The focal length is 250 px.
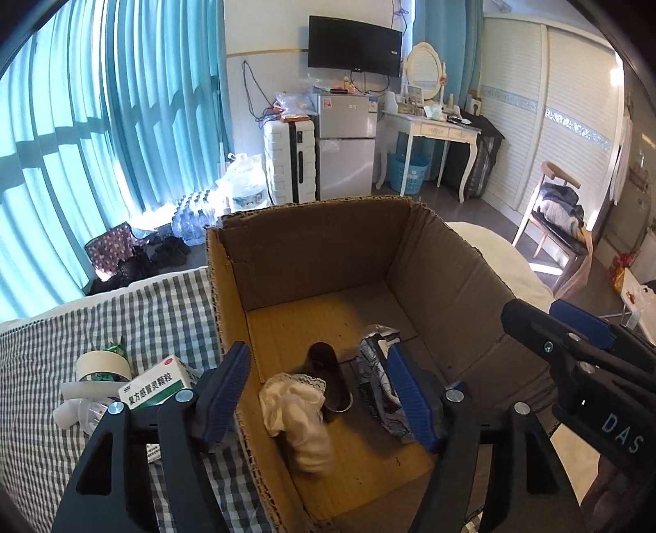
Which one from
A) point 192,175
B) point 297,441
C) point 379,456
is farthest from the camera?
point 192,175

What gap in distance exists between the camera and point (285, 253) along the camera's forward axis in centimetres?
26.7

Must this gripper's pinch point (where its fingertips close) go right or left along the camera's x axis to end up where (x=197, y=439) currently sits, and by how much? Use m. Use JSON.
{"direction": "left", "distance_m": 0.035}

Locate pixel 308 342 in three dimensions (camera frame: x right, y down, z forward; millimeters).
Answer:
(-11, 73, 299)

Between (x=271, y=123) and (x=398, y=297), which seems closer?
(x=398, y=297)

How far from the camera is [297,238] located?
0.843 feet

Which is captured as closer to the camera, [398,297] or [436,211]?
[398,297]

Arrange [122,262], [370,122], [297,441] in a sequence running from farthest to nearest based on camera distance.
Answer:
[370,122], [122,262], [297,441]

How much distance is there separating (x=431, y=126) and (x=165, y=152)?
1935 mm

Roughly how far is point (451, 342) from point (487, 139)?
222.7 cm

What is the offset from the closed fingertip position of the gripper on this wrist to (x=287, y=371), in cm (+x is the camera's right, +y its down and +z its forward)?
(-3.4, 6.6, 13.9)

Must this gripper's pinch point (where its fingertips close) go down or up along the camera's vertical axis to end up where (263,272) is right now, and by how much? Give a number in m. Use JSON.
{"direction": "up", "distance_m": 0.044}

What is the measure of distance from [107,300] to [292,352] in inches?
13.21

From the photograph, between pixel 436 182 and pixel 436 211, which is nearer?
pixel 436 211

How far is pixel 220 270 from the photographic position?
19.5 cm

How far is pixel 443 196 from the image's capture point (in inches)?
78.89

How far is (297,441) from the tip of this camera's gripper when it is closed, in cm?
11.1

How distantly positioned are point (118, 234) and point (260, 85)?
1.375 meters

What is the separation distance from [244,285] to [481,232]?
1.699 feet

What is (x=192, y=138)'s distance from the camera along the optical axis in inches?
57.98

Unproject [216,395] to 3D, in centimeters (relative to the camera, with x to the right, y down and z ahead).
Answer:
(-3.4, 3.8, 7.4)

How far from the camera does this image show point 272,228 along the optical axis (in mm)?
238

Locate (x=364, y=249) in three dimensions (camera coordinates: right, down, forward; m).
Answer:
(0.057, -0.038, 0.303)

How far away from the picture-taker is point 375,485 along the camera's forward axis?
0.600ft

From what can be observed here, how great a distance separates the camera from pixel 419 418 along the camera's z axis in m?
0.072

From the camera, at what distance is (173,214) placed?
1.353 m

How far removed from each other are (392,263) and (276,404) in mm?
235
